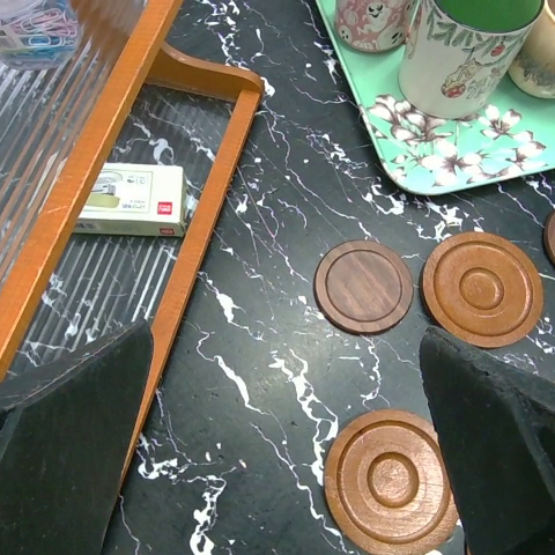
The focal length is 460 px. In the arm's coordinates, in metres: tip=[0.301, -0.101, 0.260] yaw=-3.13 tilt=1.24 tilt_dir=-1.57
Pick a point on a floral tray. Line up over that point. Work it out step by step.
Floral tray: pixel (522, 135)
Where the gripper would land: (275, 410)
Gap right in the picture ≈ 0.253 m
Gap up in the picture ≈ 0.279 m
Picture right, in the arm's axes = (cos(yaw), sin(yaw)) = (cos(-3.13), sin(-3.13)) = (-1.000, -0.012)
Picture up, in the arm's axes = (-sin(yaw), cos(yaw)) = (0.012, -1.000)
Move = gap right × picture right + gap up × picture up = 0.253 × (-1.000, -0.012) + 0.279 × (0.012, -1.000) = (-0.250, -0.282) m
Goal = tip + move = (0.301, -0.101) + (-0.250, -0.282) = (0.051, -0.383) m
Length of the move = √((-0.250)² + (-0.282)²) = 0.377 m
Lined up before moving (within 0.02 m)? 0.377 ≥ 0.02, so no
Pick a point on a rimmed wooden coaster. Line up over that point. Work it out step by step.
Rimmed wooden coaster: pixel (480, 283)
Where the gripper would land: (275, 410)
Gap right in the picture ≈ 0.183 m
Gap up in the picture ≈ 0.112 m
Picture right, in the arm's axes = (cos(yaw), sin(yaw)) = (cos(-3.13), sin(-3.13)) = (-1.000, -0.012)
Picture up, in the arm's axes = (-sin(yaw), cos(yaw)) = (0.012, -1.000)
Move = gap right × picture right + gap up × picture up = 0.183 × (-1.000, -0.012) + 0.112 × (0.012, -1.000) = (-0.182, -0.114) m
Goal = tip + move = (0.301, -0.101) + (-0.182, -0.114) = (0.119, -0.215) m
Length of the move = √((-0.182)² + (-0.114)²) = 0.215 m
Lined up before moving (within 0.02 m)? 0.215 ≥ 0.02, so no
